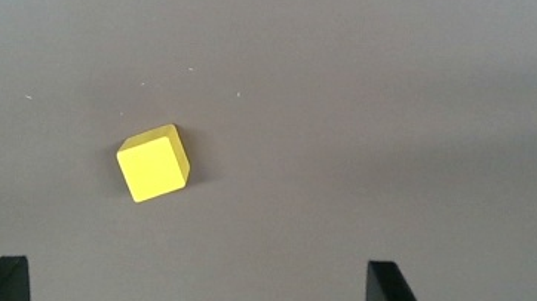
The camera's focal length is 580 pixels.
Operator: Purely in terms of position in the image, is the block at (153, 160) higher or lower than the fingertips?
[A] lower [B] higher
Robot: [B] higher
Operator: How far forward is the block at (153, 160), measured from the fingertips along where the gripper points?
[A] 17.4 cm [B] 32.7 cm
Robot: [B] 32.7 cm
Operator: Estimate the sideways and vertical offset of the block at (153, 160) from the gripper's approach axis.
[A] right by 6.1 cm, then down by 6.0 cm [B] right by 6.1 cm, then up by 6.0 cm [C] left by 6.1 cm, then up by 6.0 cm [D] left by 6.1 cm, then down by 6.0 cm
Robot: [D] left by 6.1 cm, then down by 6.0 cm
